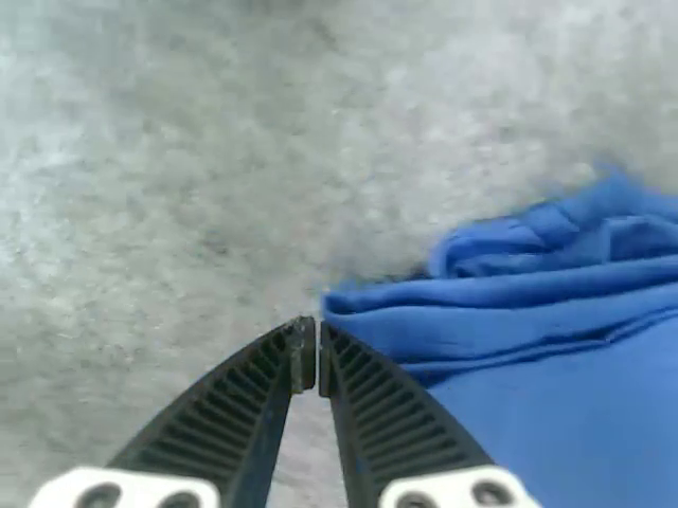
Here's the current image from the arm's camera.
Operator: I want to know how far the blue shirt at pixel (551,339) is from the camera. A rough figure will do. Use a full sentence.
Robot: From the viewpoint of this photo, the blue shirt at pixel (551,339) is 6 in away.
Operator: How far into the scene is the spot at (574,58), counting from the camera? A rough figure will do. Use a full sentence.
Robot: The distance from the camera to the spot at (574,58) is 5 in.
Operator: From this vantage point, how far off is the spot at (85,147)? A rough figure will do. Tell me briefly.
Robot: The depth at the spot at (85,147) is 5 in.
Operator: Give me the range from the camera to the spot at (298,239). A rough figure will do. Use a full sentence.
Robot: In this image, the depth of the spot at (298,239) is roughly 5 in.
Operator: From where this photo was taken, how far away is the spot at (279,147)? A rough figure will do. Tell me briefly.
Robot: The depth at the spot at (279,147) is 5 in.
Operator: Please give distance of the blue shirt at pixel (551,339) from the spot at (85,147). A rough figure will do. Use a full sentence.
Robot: The actual distance between the blue shirt at pixel (551,339) and the spot at (85,147) is close to 6 in.
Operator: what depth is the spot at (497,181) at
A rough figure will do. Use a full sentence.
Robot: The distance from the camera to the spot at (497,181) is 5 in.
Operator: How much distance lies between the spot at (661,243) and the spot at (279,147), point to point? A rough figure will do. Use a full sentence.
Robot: The distance from the spot at (661,243) to the spot at (279,147) is 4 in.
